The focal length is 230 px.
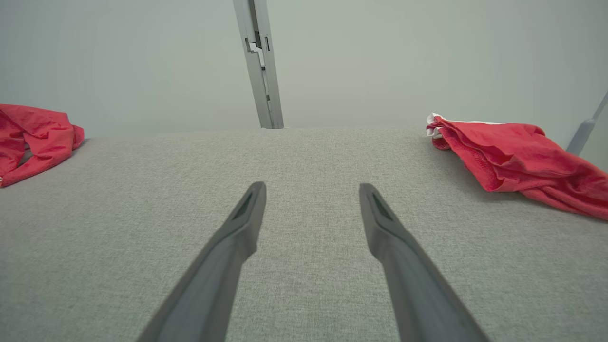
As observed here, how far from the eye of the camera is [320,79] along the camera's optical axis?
0.668 metres

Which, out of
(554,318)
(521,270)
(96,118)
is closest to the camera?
(554,318)

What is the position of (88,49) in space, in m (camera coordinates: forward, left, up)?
(0.666, 0.646, 0.363)

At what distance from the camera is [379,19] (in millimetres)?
575

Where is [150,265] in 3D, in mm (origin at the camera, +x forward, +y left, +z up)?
(210, 140, -87)

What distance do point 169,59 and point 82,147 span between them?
0.350m

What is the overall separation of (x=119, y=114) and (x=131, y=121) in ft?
0.139

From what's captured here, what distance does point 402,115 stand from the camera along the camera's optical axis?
706mm

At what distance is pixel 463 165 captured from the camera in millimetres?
298

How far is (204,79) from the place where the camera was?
2.278ft

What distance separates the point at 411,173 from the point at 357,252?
0.139 m

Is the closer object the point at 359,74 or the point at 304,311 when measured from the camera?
the point at 304,311

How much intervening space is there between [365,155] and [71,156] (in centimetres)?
52.8

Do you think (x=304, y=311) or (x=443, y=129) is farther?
(x=443, y=129)

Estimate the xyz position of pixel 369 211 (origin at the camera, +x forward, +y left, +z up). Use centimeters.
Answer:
(9.1, -2.6, -1.6)

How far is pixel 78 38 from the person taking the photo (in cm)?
64.9

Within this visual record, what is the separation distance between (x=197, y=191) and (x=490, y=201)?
0.332 metres

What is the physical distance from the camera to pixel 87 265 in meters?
0.216

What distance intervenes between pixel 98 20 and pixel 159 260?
781 mm

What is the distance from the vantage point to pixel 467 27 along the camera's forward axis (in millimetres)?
565

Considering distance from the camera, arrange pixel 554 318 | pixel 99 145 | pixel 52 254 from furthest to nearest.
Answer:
pixel 99 145, pixel 52 254, pixel 554 318

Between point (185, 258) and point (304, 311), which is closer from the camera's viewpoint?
point (304, 311)

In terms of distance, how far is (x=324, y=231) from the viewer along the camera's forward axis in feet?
0.735
